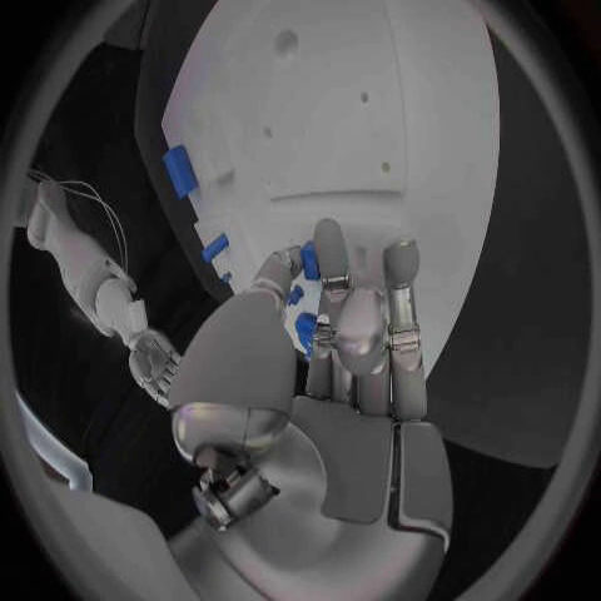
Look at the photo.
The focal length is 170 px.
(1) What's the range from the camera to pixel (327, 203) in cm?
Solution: about 11.7 cm
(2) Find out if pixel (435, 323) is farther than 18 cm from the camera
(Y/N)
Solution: N
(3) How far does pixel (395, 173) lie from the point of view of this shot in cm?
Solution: about 7.9 cm
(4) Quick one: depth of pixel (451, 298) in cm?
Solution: about 9.7 cm
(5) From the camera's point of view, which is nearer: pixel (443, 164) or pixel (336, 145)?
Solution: pixel (443, 164)
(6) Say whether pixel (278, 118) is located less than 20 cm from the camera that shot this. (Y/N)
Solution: Y
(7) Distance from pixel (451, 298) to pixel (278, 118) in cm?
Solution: about 16.1 cm
